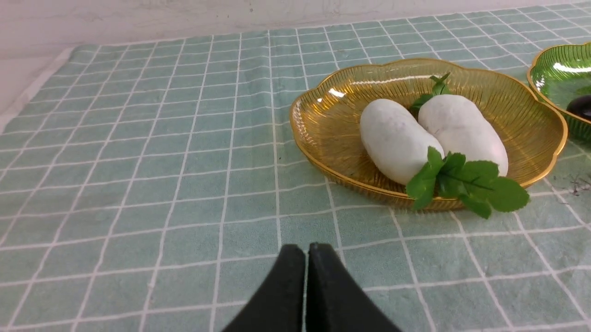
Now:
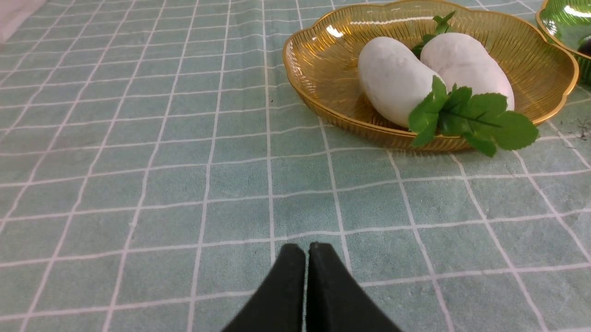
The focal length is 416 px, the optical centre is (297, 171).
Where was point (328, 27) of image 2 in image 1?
[332, 88]
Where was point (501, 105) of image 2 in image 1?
[493, 172]
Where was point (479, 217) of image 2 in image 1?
[478, 275]
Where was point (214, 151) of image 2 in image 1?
[227, 210]
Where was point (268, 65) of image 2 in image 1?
[276, 122]
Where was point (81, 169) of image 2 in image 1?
[102, 230]
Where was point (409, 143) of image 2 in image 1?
[409, 203]
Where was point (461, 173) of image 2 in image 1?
[459, 231]
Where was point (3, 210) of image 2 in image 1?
[29, 271]
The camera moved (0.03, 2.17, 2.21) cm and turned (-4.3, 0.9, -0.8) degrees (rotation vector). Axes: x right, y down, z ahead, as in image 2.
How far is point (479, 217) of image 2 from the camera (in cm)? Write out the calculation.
Match in image 1: (478, 275)
Lens distortion: small
With the camera's turn undone = (478, 275) rotated by (4.3, -0.9, 0.8) degrees = (466, 244)
Parallax in y = 244 - 217 = 27 px
Pixels from centre = 244 - 171 = 73 px
Depth = (focal length * move down - pixels from centre * move ahead) / parallax = (416 * 2.17 - 73 * 2.21) / 27 = (902.72 - 161.33) / 27 = 741.39 / 27 = 27.5 cm
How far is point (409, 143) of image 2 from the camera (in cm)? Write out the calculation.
Match in image 1: (409, 203)
Lens distortion: small
With the camera's turn undone = (409, 203) rotated by (4.3, -0.9, 0.8) degrees = (401, 173)
Parallax in y = 173 - 143 = 30 px
Pixels from centre = 173 - 171 = 2 px
Depth = (focal length * move down - pixels from centre * move ahead) / parallax = (416 * 2.17 - 2 * 2.21) / 30 = (902.72 - 4.42) / 30 = 898.3 / 30 = 29.9 cm
